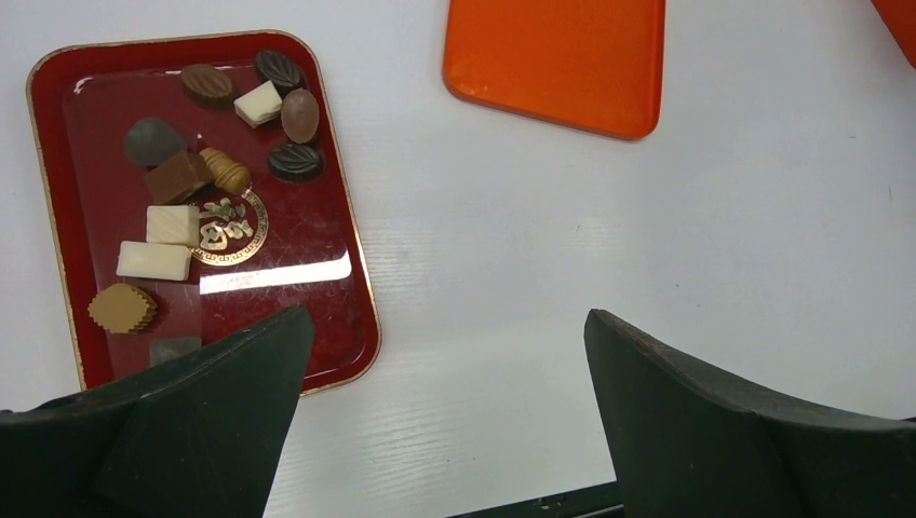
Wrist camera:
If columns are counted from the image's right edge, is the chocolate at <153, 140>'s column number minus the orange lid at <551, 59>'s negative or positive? Positive
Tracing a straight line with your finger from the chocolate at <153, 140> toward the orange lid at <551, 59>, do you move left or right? Right
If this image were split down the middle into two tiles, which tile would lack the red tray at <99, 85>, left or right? Right
